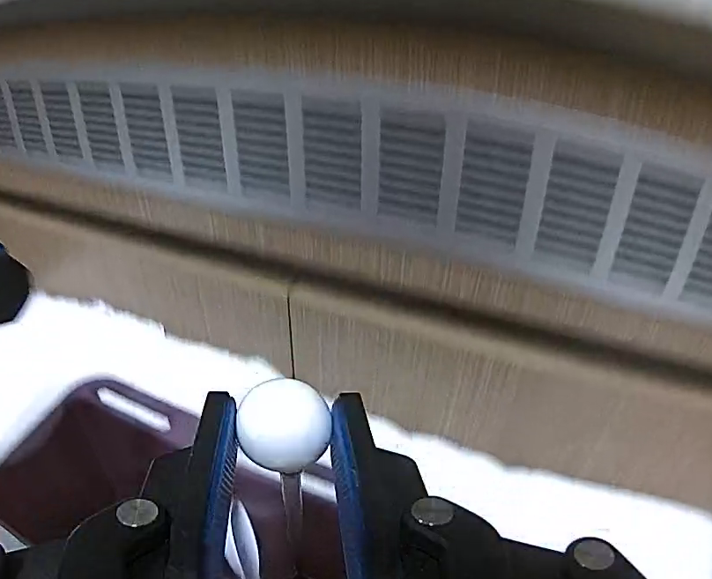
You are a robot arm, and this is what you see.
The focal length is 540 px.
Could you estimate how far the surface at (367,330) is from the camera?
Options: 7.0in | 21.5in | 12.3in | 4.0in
12.3in

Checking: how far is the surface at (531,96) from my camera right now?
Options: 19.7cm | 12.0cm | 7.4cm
19.7cm

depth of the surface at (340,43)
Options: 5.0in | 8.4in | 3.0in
8.4in

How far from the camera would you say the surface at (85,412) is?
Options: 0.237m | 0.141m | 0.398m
0.237m

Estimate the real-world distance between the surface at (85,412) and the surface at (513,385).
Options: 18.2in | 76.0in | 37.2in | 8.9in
8.9in

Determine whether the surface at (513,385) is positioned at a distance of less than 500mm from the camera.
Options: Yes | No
Yes

